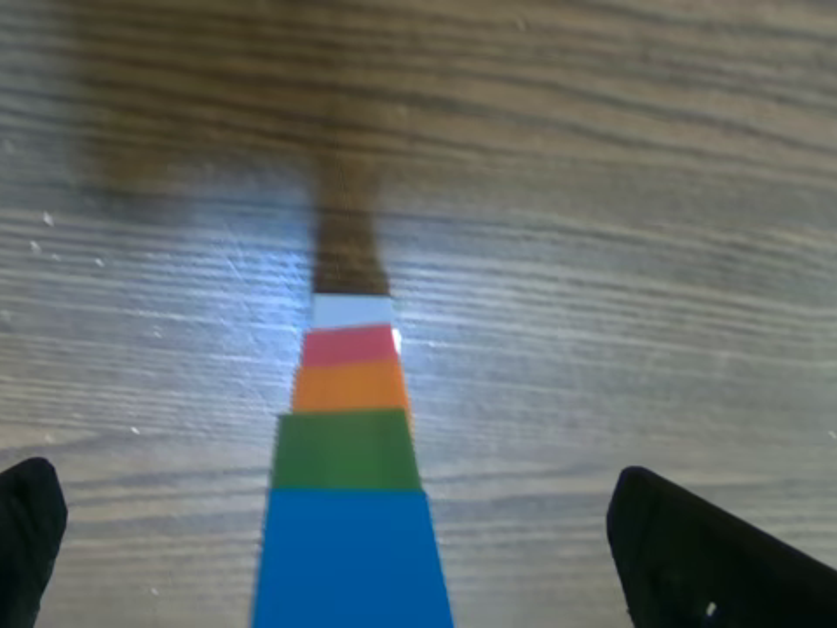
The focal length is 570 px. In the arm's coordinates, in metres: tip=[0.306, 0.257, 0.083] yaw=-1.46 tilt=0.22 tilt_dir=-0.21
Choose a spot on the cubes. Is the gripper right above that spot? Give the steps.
Cubes: pixel (349, 471)
Spot straight below the gripper: (338, 488)
Error right in the image ~ 0.002 m
Error up in the image ~ 0.001 m
Image right, in the arm's axes = (cos(yaw), sin(yaw)) = (cos(-1.46), sin(-1.46)) = (0.111, -0.994)
Image up, in the arm's axes = (-sin(yaw), cos(yaw)) = (0.994, 0.111)
Move = error right * image right + error up * image up = 0.002 * (0.111, -0.994) + 0.001 * (0.994, 0.111) = (0.001, -0.002) m
Target = tip + move = (0.306, 0.257) + (0.001, -0.002) = (0.307, 0.255) m
Length of the move = sqrt(0.001**2 + (-0.002)**2) = 0.002 m
Lined up (within 0.02 m)? 0.002 < 0.02, so yes
